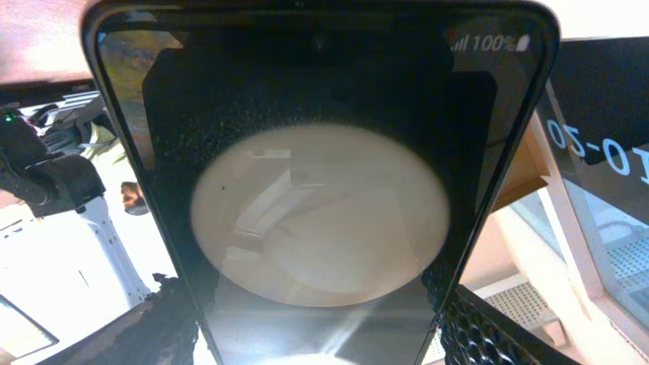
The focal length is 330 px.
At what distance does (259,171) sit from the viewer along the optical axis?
0.068 m

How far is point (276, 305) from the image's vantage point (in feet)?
0.308

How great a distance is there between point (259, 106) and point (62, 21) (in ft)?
1.454

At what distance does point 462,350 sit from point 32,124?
2.043ft

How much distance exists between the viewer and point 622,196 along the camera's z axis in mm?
788

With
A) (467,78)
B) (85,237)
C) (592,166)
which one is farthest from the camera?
(592,166)

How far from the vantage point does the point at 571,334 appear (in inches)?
66.76

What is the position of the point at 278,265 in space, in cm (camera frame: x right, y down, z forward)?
(-1.2, 2.0, 8.1)

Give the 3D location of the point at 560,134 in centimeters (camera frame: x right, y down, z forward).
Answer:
(65.8, -13.6, 91.1)

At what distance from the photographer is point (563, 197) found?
3.478ft

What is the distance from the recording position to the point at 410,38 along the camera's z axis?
0.055m

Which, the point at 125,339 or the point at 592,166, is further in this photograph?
the point at 592,166

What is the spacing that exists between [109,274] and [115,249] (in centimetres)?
3.5

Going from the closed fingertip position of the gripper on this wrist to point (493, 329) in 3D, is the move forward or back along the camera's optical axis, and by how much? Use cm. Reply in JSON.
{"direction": "back", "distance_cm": 2.6}

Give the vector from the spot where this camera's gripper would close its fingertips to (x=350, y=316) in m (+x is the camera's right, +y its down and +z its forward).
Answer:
(0.009, 0.007, 0.004)

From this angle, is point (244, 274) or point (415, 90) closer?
point (415, 90)

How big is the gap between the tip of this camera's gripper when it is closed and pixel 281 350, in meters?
0.032

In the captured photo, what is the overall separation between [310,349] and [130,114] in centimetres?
9.2

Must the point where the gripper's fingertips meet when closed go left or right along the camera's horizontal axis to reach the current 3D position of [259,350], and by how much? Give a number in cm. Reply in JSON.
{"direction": "left", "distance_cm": 2.1}

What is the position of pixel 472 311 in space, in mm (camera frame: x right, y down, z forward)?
(36, 31, 80)

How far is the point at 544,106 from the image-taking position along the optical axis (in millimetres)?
925

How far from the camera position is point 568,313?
1.593 m

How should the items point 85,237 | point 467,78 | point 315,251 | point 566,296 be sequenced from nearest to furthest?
1. point 467,78
2. point 315,251
3. point 85,237
4. point 566,296

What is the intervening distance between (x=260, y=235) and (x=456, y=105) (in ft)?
0.163

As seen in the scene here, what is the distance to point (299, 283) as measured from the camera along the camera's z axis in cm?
8.6

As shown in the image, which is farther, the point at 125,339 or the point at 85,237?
the point at 85,237

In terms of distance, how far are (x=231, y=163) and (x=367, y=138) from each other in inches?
1.11
